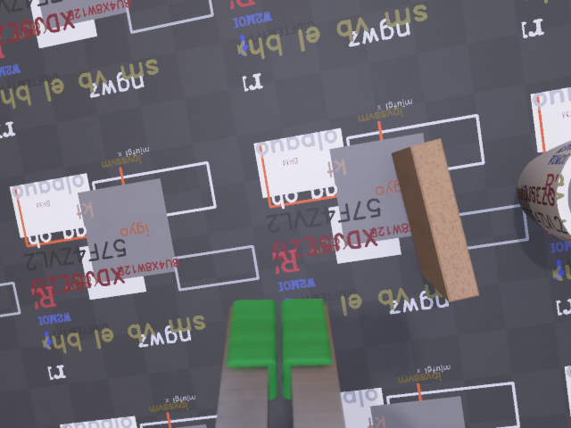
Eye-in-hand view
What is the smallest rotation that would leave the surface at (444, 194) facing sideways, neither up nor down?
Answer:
Roughly 90 deg.
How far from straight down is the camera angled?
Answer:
Roughly 7 deg.
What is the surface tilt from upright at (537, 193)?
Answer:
Roughly 6 deg.
